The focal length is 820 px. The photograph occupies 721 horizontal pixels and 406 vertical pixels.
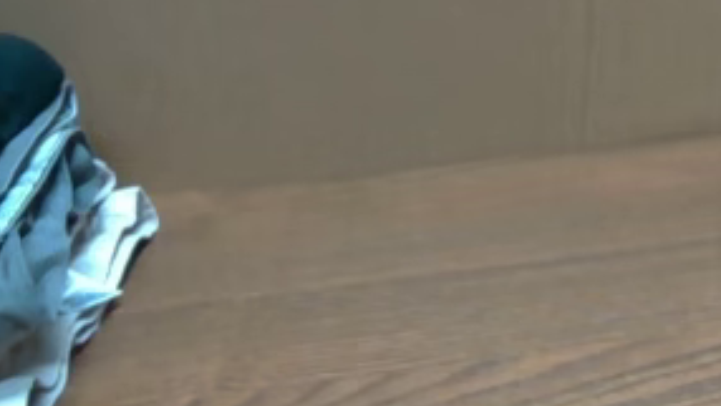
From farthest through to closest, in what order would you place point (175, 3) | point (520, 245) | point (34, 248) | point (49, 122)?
point (175, 3) > point (520, 245) > point (49, 122) > point (34, 248)

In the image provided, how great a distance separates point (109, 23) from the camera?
56.0 centimetres

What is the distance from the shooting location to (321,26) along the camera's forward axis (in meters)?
0.574

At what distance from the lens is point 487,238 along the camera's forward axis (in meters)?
0.519

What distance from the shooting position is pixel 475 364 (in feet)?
1.315

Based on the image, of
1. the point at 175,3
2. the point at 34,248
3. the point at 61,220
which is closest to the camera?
the point at 34,248

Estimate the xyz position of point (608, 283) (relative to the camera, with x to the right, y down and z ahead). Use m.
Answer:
(0.143, 0.046, 0.458)

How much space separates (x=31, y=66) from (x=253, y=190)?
0.189 m

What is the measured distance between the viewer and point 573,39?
596 millimetres

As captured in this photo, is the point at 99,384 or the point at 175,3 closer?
the point at 99,384

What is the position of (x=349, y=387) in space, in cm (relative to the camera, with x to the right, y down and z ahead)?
(-0.5, 8.9, 39.4)

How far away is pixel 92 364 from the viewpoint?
43.3cm

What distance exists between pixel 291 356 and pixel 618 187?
281 mm

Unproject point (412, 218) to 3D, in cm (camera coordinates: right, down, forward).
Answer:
(3.6, 1.1, 55.4)

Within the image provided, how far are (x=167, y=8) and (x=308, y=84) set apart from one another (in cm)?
10.4

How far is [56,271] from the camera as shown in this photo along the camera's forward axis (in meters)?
0.382

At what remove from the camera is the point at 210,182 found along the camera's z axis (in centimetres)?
62.2

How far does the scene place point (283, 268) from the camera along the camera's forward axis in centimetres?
50.7

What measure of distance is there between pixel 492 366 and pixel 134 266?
0.247 metres

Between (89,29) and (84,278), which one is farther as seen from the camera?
(89,29)

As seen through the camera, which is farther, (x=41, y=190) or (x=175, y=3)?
(x=175, y=3)

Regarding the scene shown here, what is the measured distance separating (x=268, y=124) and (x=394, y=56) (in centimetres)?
10.3

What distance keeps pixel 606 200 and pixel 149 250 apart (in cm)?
30.6
